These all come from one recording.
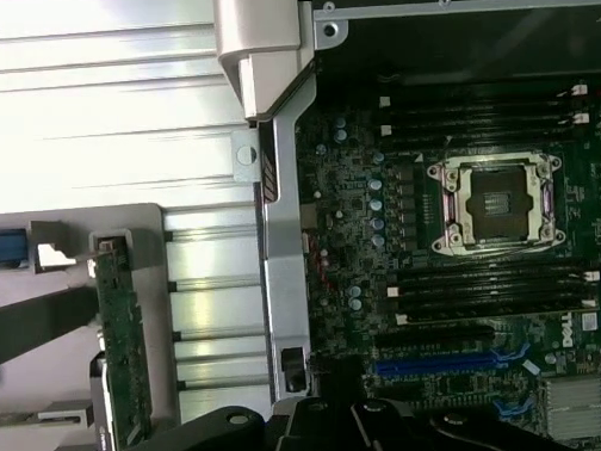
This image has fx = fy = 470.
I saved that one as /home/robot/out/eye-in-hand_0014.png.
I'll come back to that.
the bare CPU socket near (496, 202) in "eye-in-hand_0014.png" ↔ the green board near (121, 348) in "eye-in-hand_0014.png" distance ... 11.2 inches
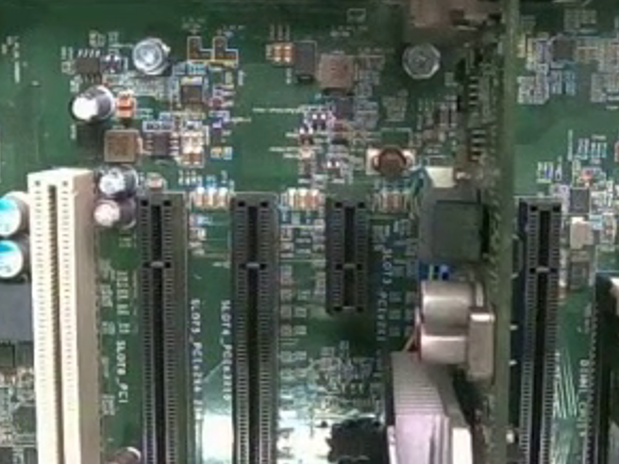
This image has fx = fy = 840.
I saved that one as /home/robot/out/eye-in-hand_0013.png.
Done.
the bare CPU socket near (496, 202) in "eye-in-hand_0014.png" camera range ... 13.7 inches
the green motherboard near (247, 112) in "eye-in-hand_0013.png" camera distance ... 7.3 inches
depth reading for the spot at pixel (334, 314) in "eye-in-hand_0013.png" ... 7.4 inches
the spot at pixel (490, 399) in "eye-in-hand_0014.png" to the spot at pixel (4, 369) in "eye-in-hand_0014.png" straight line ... 14.9 inches
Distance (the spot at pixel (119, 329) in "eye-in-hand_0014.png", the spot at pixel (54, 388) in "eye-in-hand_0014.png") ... 4.4 inches
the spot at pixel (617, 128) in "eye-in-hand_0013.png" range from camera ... 7.0 inches
